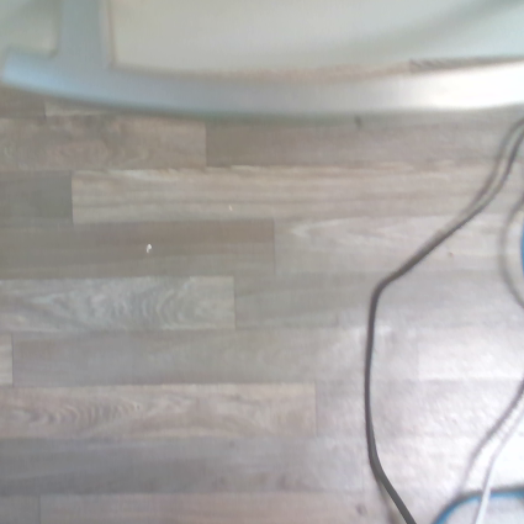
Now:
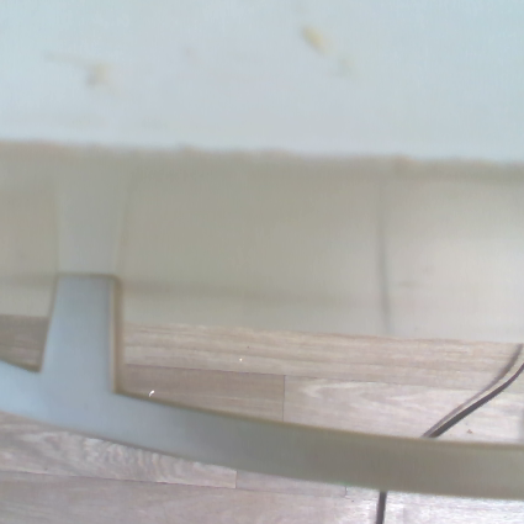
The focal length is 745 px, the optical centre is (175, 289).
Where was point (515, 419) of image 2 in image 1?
[493, 238]
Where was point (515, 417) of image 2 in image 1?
[493, 236]
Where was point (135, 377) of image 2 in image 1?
[131, 235]
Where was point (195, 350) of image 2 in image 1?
[186, 204]
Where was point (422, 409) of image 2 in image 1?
[405, 238]
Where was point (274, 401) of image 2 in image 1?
[265, 244]
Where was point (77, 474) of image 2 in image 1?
[86, 329]
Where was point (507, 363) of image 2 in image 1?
[483, 185]
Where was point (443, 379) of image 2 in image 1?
[424, 207]
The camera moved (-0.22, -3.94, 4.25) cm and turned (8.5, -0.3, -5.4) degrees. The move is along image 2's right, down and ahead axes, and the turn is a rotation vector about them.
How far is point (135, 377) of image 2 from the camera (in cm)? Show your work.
In image 1: (131, 235)
Lens distortion: small
With the camera's turn undone = (131, 235) rotated by (-8.5, 0.3, 5.4) degrees = (135, 342)
Parallax in y = 342 - 377 = -35 px
Pixels from centre = 342 - 289 = 53 px
Depth = (focal length · move down - pixels from centre · move ahead) / parallax = (745 · (-3.94) - 53 · 4.25) / (-35) = (-2935.3 - 225.25) / (-35) = -3160.55 / (-35) = 90.3 cm
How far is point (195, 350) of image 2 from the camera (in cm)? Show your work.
In image 1: (186, 204)
Lens distortion: small
With the camera's turn undone = (186, 204) rotated by (-8.5, 0.3, 5.4) degrees = (193, 316)
Parallax in y = 316 - 350 = -34 px
Pixels from centre = 316 - 289 = 27 px
Depth = (focal length · move down - pixels from centre · move ahead) / parallax = (745 · (-3.94) - 27 · 4.25) / (-34) = (-2935.3 - 114.75) / (-34) = -3050.05 / (-34) = 89.7 cm
